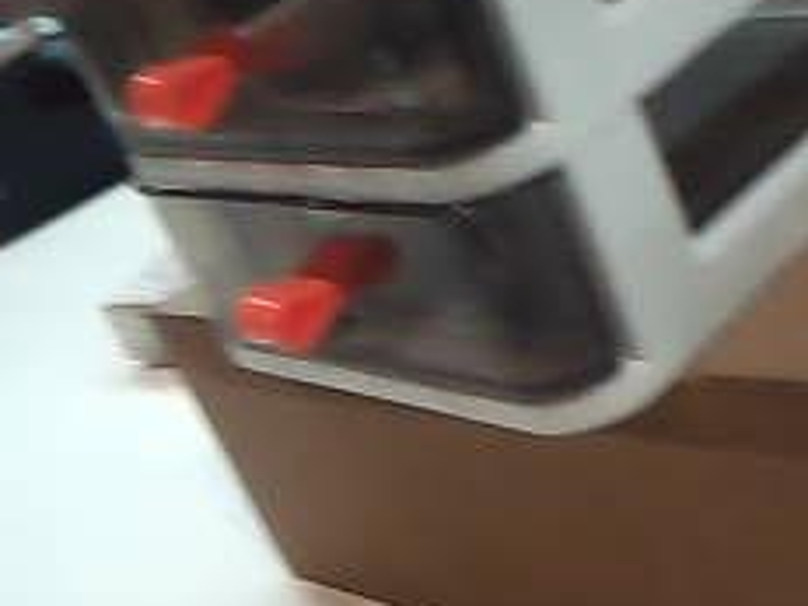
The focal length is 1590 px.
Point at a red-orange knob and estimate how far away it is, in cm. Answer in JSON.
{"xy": [183, 92], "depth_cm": 29.9}
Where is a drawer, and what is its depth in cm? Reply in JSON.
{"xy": [470, 299], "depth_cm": 29.5}
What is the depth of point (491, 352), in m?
0.300
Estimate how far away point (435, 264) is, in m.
0.297
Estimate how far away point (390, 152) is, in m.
0.289
